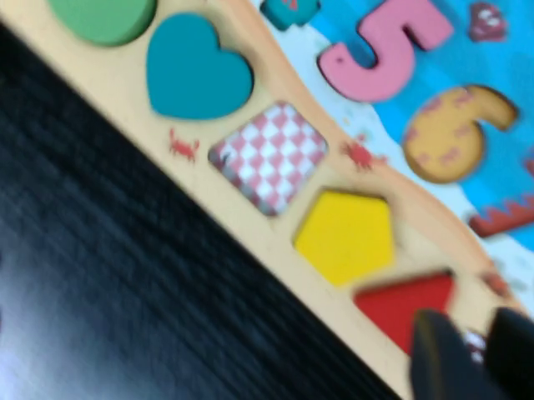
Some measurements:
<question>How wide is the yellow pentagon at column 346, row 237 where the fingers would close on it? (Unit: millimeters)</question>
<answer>36 mm</answer>
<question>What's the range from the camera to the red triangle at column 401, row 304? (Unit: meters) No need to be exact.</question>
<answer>0.19 m</answer>
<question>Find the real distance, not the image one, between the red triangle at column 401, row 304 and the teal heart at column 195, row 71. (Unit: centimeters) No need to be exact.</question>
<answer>11 cm</answer>
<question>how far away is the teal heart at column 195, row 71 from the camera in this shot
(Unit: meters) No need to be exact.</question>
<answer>0.17 m</answer>
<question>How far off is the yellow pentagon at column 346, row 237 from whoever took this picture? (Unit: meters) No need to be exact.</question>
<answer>0.19 m</answer>
